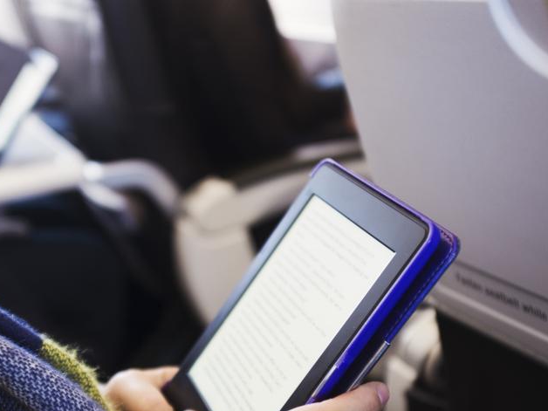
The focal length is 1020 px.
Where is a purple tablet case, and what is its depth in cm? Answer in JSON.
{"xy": [391, 300], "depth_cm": 56.1}
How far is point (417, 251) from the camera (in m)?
0.554
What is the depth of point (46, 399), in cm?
58.5
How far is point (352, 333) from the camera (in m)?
0.573
